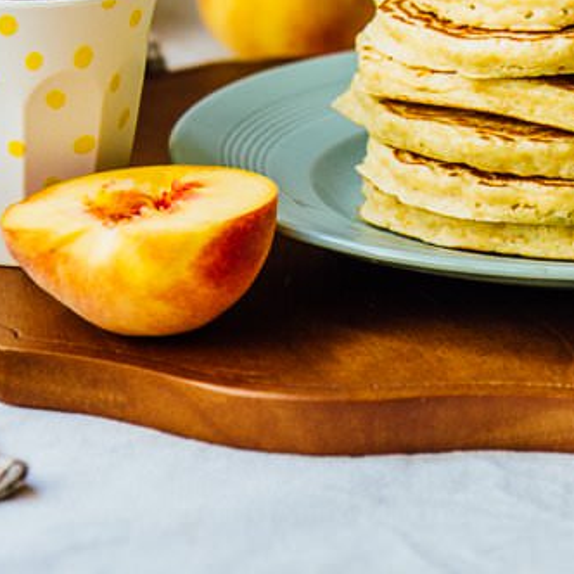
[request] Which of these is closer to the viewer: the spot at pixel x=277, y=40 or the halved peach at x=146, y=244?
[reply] the halved peach at x=146, y=244
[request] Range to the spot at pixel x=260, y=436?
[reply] 24.4 inches
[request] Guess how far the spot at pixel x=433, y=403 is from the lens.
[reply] 24.4 inches
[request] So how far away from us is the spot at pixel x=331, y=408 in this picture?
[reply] 24.3 inches
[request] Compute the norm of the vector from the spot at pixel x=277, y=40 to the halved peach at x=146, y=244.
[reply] 12.4 inches
